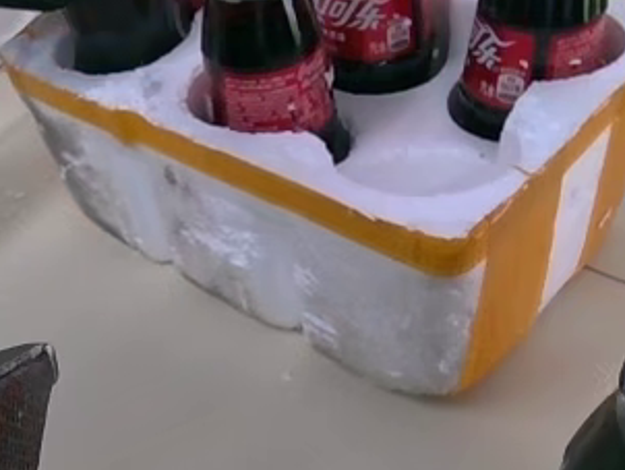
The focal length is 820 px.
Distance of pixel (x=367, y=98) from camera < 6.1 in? No.
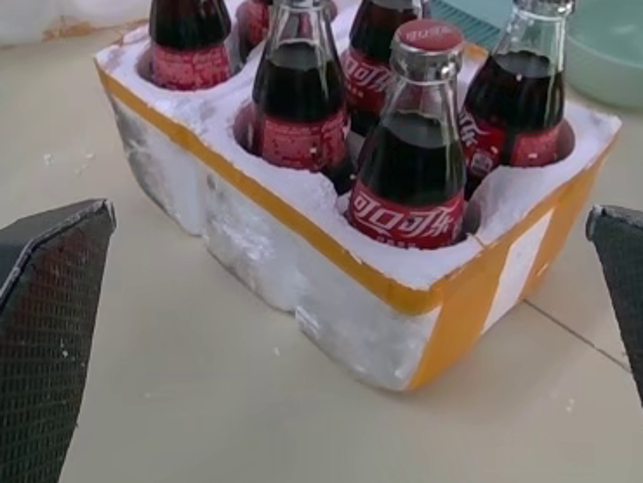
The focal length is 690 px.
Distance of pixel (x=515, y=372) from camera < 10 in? No.
